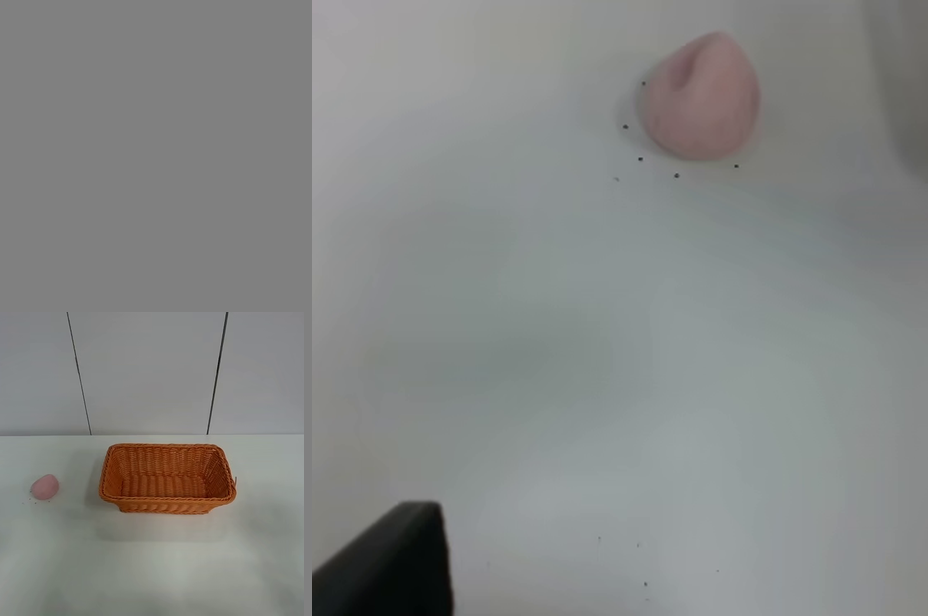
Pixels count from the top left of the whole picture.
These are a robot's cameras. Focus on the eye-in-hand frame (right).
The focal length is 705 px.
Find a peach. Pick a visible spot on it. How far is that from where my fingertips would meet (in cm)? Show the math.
Where the fingertips would meet: pixel (705, 551), depth ≈ 11.7 cm
Peach: pixel (704, 96), depth ≈ 43.5 cm
Ahead = object depth − fingertip depth = 43.5 − 11.7 = 31.8 cm
Right of the fingertips ≈ 1.5 cm
Down from the fingertips ≈ -17.2 cm
Straight-line distance = √(ahead² + right² + down²) = √(31.8² + 1.5² + (-17.2)²) = 36.2 cm
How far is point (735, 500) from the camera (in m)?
0.343
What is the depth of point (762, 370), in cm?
37.9
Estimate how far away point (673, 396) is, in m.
0.372
